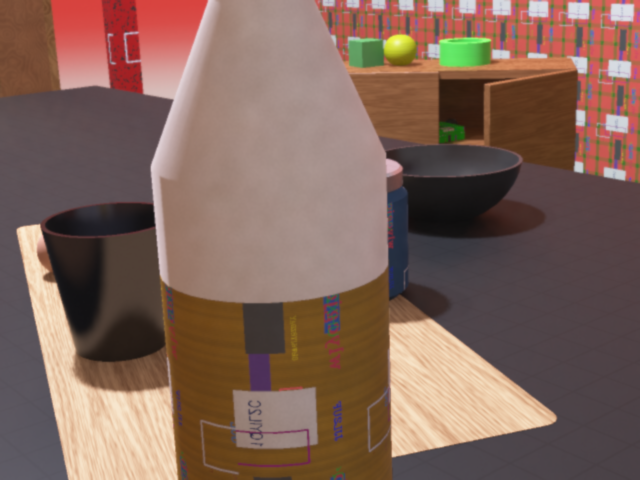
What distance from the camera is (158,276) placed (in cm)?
63.8

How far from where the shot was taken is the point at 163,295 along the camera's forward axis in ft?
1.07

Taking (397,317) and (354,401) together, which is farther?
(397,317)

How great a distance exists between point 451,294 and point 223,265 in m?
0.46

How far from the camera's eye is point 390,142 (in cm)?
130.2

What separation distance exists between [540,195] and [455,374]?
447mm

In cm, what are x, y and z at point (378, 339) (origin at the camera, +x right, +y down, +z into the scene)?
(1.9, 3.2, 32.6)

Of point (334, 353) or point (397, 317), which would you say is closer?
point (334, 353)

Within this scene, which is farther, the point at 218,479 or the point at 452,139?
the point at 452,139

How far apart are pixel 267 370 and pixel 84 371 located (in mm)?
352

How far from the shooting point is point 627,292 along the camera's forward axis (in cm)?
73.3

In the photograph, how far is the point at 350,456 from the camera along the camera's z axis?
1.066ft

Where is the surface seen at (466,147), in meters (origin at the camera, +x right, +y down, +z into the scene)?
(0.146, -0.092, 1.005)

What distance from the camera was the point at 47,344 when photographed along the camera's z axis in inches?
26.65

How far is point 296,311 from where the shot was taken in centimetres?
30.3

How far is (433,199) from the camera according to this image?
89.0 centimetres

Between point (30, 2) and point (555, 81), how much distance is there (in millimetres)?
1084
